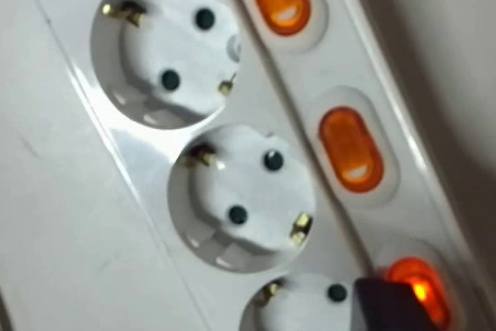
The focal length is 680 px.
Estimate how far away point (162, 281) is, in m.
0.229
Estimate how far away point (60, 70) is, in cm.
21.6
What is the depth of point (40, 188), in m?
0.229
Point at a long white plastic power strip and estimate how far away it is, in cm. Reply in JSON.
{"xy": [202, 8], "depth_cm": 18.0}
